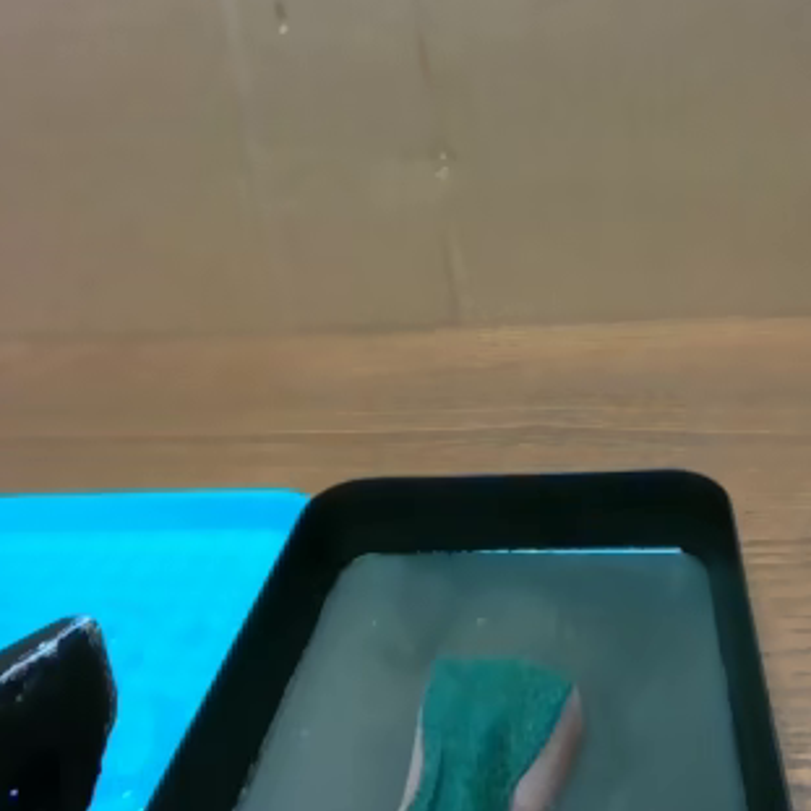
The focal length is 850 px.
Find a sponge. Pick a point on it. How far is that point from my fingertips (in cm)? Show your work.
Where the fingertips would meet: at (509, 664), depth ≈ 9.5 cm
Sponge: at (499, 734), depth ≈ 27.9 cm
Forward = object depth − fingertip depth = 27.9 − 9.5 = 18.4 cm
Right of the fingertips ≈ -0.4 cm
Down from the fingertips ≈ 9.1 cm
Distance = √(forward² + right² + down²) = √(18.4² + (-0.4)² + 9.1²) = 20.5 cm
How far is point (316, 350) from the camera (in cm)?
64.4
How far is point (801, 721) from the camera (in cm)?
30.1
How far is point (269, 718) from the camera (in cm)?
31.8
